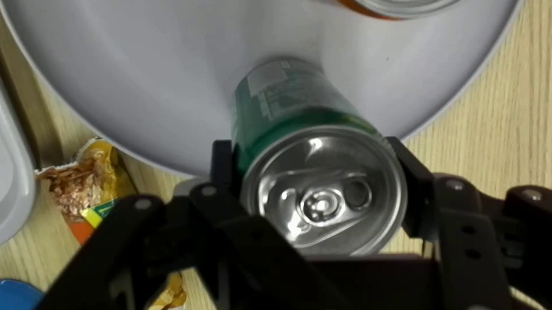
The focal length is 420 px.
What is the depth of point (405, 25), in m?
0.223
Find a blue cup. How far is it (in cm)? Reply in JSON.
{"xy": [3, 302], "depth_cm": 26.9}
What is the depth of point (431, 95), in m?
0.229
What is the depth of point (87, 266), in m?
0.092
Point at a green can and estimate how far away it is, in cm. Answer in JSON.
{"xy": [318, 164], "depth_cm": 13.7}
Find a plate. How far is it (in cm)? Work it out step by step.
Location: (148, 2)
Opposite edges: (21, 44), (497, 44)
Size in pixels = 497 - 21 = 476 px
Real size ≈ 24.6 cm
Depth = focal length * real size / size in pixels = 420 * 24.6 / 476 = 21.7 cm
